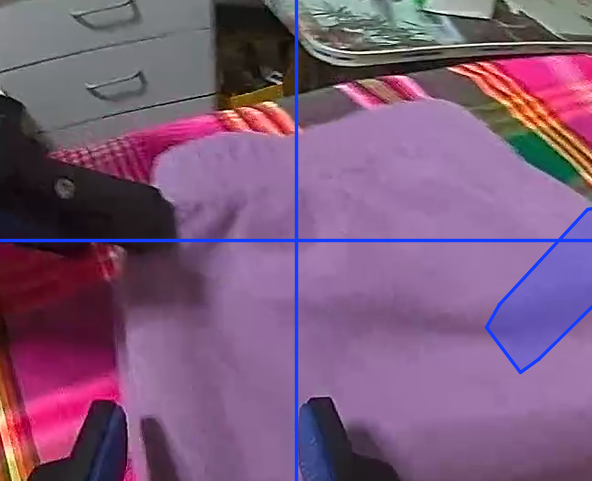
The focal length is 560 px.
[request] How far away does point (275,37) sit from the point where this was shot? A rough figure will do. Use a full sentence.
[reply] From the lens, point (275,37) is about 1.26 metres away.
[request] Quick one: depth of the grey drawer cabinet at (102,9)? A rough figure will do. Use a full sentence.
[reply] The camera is separated from the grey drawer cabinet at (102,9) by 0.82 metres.
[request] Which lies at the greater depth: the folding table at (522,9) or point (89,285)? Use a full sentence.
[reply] Depth comparison of the folding table at (522,9) and point (89,285): the farther is the folding table at (522,9).
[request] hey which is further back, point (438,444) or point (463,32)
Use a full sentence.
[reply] Between point (463,32) and point (438,444), the one that lies farther from the camera is point (463,32).
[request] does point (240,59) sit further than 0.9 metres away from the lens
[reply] Yes
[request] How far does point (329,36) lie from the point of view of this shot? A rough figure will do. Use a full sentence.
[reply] The camera is separated from point (329,36) by 0.59 metres.
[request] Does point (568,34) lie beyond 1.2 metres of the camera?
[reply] No
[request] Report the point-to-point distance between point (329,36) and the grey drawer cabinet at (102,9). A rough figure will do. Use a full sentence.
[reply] The real-world distance between point (329,36) and the grey drawer cabinet at (102,9) is approximately 0.44 metres.
